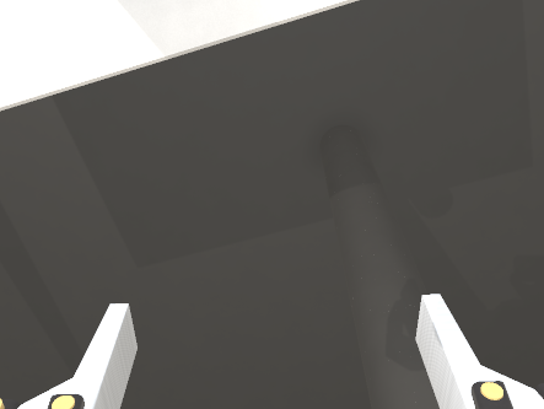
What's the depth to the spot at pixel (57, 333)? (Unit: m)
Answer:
Around 1.328 m.
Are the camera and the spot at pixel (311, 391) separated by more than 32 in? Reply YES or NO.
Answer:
YES.
